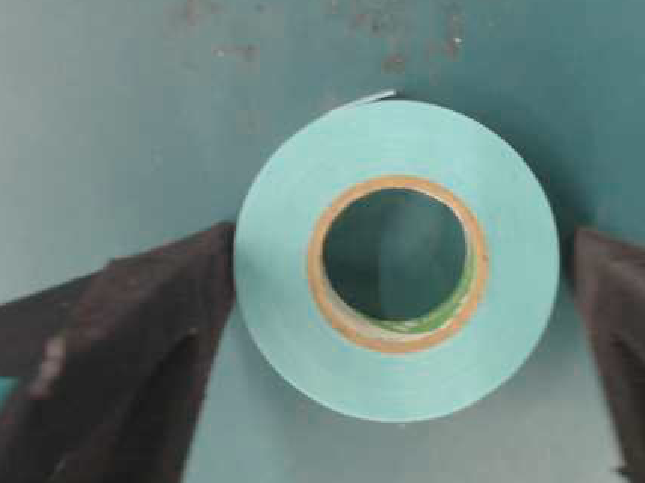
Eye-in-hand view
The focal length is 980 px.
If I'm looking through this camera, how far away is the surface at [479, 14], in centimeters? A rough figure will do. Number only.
17
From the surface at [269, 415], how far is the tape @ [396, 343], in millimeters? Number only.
31
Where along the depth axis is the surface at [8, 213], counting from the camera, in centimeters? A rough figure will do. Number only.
18
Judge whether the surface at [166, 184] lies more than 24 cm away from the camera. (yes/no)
No
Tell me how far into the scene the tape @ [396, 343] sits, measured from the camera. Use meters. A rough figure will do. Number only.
0.17
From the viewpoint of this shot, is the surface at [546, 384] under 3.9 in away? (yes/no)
No
